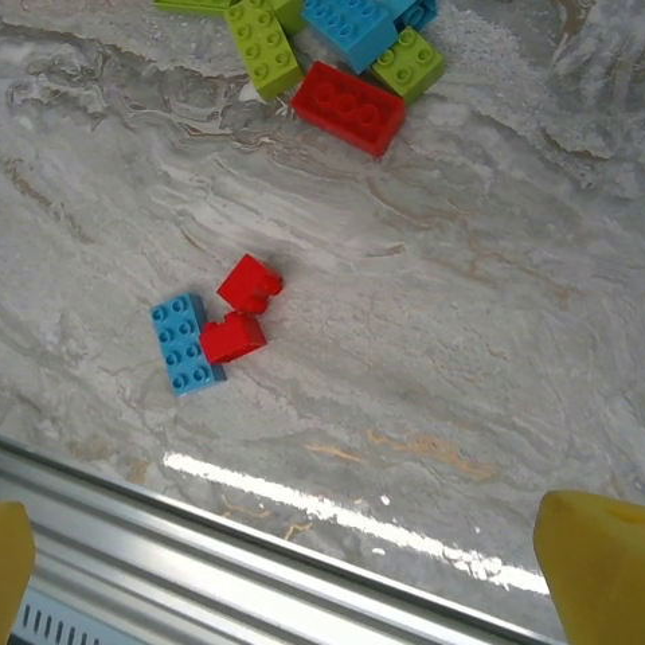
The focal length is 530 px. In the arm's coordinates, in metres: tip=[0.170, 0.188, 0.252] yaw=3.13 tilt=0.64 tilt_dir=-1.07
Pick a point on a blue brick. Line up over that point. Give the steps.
Blue brick: pixel (182, 316)
Where the gripper would land: (415, 417)
Gap right in the image ≈ -0.147 m
Gap up in the image ≈ 0.067 m
Image right, in the arm's axes = (cos(yaw), sin(yaw)) = (cos(3.13), sin(3.13)) = (-1.000, 0.012)
Image up, in the arm's axes = (-sin(yaw), cos(yaw)) = (-0.012, -1.000)
Move = gap right × image right + gap up × image up = -0.147 × (-1.000, 0.012) + 0.067 × (-0.012, -1.000) = (0.146, -0.069) m
New position = tip + move = (0.170, 0.188) + (0.146, -0.069) = (0.316, 0.119) m
Distance to move = √(0.146² + (-0.069)²) = 0.161 m
Lined up already (within 0.02 m)? 0.161 ≥ 0.02, so no
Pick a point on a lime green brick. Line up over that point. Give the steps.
Lime green brick: pixel (258, 34)
Where the gripper would land: (415, 417)
Gap right in the image ≈ -0.086 m
Gap up in the image ≈ 0.252 m
Image right, in the arm's axes = (cos(yaw), sin(yaw)) = (cos(3.13), sin(3.13)) = (-1.000, 0.012)
Image up, in the arm's axes = (-sin(yaw), cos(yaw)) = (-0.012, -1.000)
Move = gap right × image right + gap up × image up = -0.086 × (-1.000, 0.012) + 0.252 × (-0.012, -1.000) = (0.083, -0.253) m
New position = tip + move = (0.170, 0.188) + (0.083, -0.253) = (0.253, -0.065) m
Distance to move = √(0.083² + (-0.253)²) = 0.266 m
Lined up already (within 0.02 m)? 0.266 ≥ 0.02, so no
